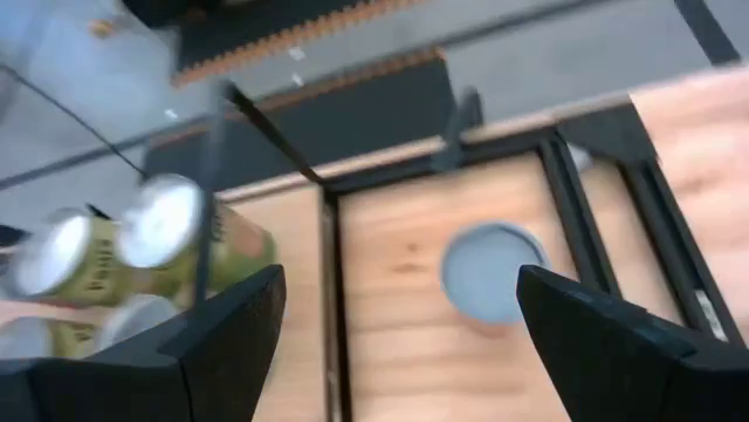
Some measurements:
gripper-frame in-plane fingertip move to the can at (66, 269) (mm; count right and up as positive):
-237, -80
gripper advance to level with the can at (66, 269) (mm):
152
